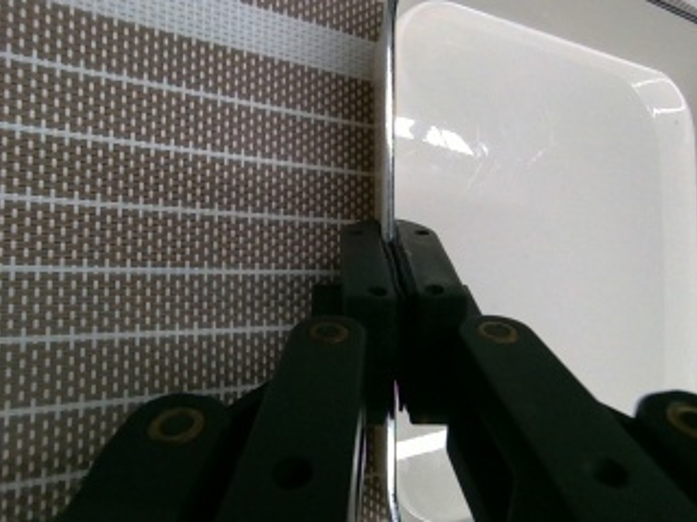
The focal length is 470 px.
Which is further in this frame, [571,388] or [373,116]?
[373,116]

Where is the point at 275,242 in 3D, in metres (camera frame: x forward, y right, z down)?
(0.108, -0.017, -0.004)

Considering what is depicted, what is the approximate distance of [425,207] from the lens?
122 millimetres

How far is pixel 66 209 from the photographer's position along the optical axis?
0.088 metres

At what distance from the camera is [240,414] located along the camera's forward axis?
6.4cm

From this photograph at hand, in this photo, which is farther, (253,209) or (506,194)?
(506,194)

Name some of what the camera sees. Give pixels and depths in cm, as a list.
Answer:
- white square plate [545,218]: 15.0 cm
- brown striped placemat [109,164]: 9.2 cm

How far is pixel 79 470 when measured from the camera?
8.8cm

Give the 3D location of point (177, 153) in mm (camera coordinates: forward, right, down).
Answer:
(98, -35, -22)

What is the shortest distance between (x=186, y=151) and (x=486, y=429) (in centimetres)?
7.8

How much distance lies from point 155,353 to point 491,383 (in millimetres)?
66

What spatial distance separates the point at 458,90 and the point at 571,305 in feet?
0.263

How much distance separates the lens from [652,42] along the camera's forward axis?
166 mm

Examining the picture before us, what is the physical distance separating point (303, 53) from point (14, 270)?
3.02 inches

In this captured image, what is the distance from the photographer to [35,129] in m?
0.086

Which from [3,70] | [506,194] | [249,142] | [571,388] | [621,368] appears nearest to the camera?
[571,388]

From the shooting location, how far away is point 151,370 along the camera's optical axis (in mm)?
94

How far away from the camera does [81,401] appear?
3.46 inches
